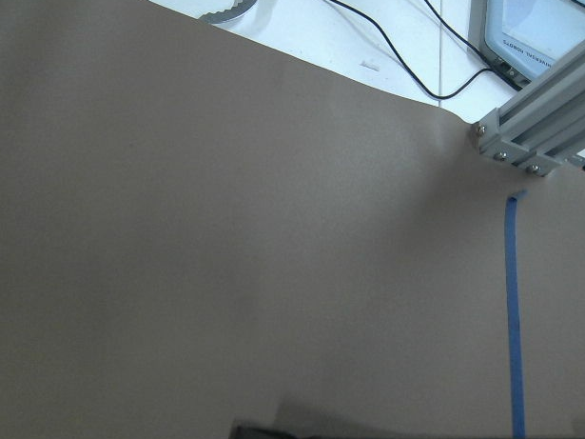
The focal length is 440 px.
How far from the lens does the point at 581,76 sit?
0.281m

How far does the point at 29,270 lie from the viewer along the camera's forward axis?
0.223 m

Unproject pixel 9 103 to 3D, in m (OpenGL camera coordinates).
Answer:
(-0.161, 0.066, -0.252)

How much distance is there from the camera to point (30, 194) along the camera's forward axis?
9.32 inches

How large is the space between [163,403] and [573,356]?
284 millimetres

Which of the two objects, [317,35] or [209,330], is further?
[317,35]

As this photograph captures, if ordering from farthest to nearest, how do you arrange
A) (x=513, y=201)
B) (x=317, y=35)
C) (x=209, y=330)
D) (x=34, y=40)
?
(x=317, y=35)
(x=513, y=201)
(x=34, y=40)
(x=209, y=330)

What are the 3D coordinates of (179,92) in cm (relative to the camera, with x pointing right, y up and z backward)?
(-7.4, 8.3, -29.1)

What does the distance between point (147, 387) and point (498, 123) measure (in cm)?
30.8

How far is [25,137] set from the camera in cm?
24.7

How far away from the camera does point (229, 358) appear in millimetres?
239

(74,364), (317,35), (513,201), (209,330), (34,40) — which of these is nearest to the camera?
(74,364)

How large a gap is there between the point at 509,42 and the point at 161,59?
18.68 inches

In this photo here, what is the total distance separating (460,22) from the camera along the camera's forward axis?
0.605 meters

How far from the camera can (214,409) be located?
0.227 metres

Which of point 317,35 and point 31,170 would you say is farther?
point 317,35

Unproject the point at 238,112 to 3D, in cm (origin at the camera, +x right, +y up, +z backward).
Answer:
(-3.7, 7.2, -30.1)

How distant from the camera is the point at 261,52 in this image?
32.8 centimetres

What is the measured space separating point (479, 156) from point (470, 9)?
37.1 centimetres

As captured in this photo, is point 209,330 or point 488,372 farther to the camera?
point 488,372

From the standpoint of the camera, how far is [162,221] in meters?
0.255

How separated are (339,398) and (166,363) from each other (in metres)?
0.098

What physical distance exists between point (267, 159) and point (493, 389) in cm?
21.0
